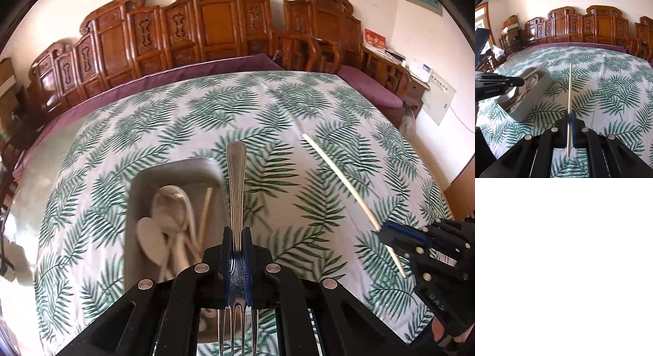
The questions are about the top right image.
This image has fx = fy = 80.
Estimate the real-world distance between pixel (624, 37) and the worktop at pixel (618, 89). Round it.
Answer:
Estimated: 42 inches.
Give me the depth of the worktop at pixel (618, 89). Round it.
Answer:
About 9 inches.
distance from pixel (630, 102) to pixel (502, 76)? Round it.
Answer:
~14 inches
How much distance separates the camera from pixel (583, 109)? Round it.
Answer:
Close to 8 inches.
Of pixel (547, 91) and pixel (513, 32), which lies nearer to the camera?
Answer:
Pixel (547, 91) is closer.
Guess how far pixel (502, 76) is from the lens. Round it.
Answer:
The camera is 6 inches from pixel (502, 76).
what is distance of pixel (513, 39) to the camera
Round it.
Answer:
About 56 inches.
